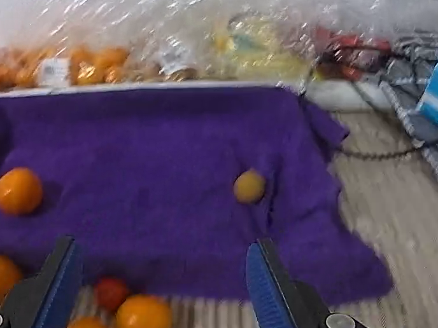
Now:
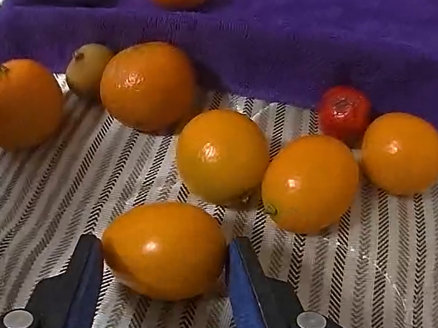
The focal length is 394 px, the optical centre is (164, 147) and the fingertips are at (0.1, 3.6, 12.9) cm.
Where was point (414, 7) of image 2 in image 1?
[200, 181]
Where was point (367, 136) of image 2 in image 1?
[118, 313]
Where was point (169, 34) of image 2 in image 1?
[4, 251]
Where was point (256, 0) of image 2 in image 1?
[74, 201]
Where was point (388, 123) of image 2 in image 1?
[129, 305]
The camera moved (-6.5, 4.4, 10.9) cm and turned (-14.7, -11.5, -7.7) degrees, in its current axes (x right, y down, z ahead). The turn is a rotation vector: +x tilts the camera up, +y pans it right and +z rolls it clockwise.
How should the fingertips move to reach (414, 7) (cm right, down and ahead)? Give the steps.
In image 1: (200, 181)
Lens distortion: too large to triangulate
Estimated depth ≈ 20.4 cm
Right of the camera ≈ 16.1 cm
Down from the camera ≈ -9.0 cm
Offset = (right, down, depth) − fingertips = (16.1, -9.0, 20.4) − (0.1, 3.6, 12.9) = (16.0, -12.6, 7.5) cm
Is that point where the fingertips would close? no
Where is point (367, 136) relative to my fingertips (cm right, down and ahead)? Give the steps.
In image 1: (118, 313)
Lens distortion: too large to triangulate
Estimated depth ≈ 13.3 cm
Right of the camera ≈ 7.6 cm
Down from the camera ≈ -0.4 cm
Offset = (right, down, depth) − fingertips = (7.6, -0.4, 13.3) − (0.1, 3.6, 12.9) = (7.5, -4.0, 0.4) cm
Is that point where the fingertips would close? no
